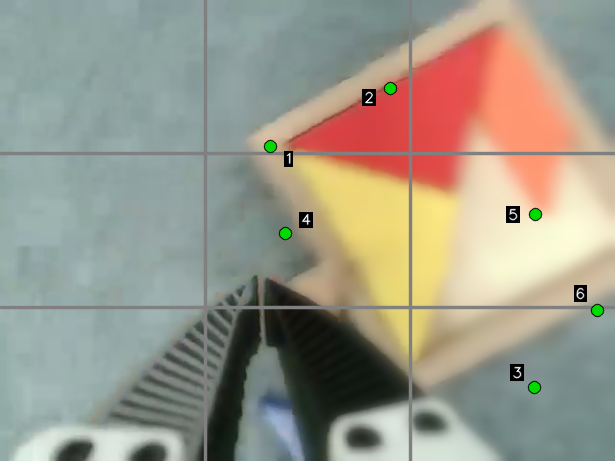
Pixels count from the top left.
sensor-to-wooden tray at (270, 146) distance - 17.3 cm
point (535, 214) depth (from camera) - 17.4 cm
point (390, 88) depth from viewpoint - 17.2 cm
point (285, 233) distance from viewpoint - 17.9 cm
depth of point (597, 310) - 17.5 cm
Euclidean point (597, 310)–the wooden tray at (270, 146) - 14.7 cm
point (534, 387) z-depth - 17.5 cm
